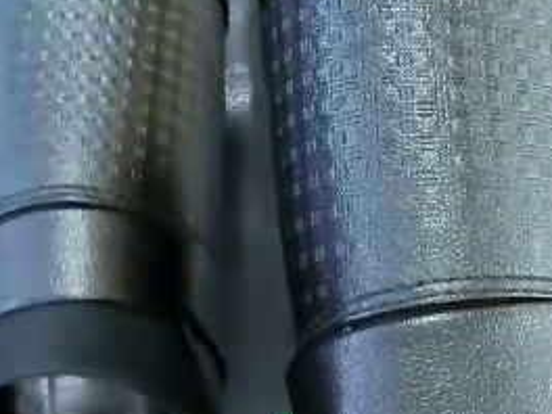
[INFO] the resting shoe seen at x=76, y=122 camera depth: 16.8 centimeters
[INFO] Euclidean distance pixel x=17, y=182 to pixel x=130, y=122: 2.9 centimeters
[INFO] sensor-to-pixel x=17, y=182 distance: 16.4 centimeters
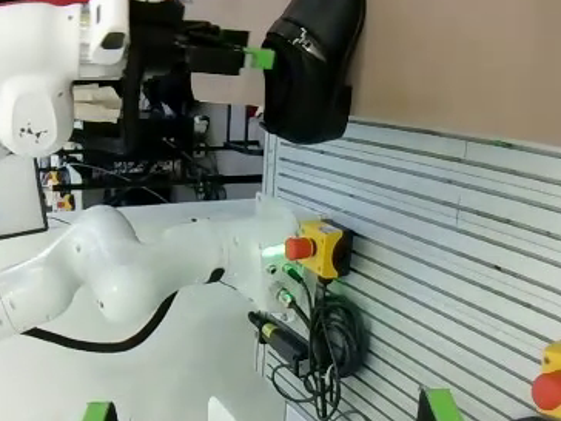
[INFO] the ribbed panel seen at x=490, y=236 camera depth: 67.2 centimeters
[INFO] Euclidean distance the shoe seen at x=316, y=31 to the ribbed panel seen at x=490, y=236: 32.7 centimeters
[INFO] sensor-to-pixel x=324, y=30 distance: 62.5 centimeters
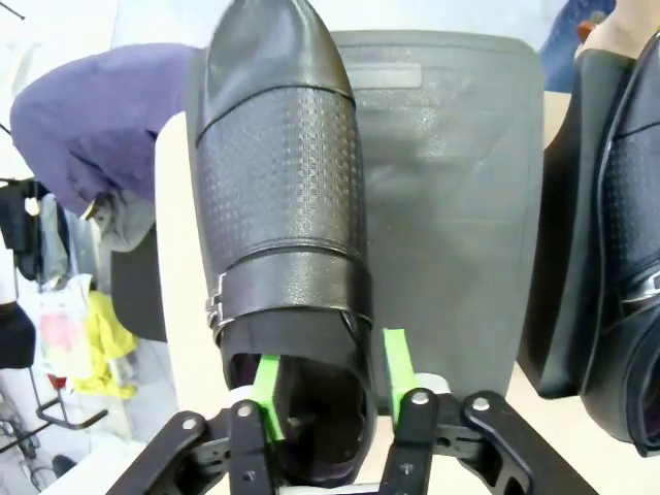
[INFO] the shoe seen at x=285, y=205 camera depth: 11.2 centimeters
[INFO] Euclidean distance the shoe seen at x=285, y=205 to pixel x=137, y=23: 176.0 centimeters
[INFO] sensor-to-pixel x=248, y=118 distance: 11.8 centimeters
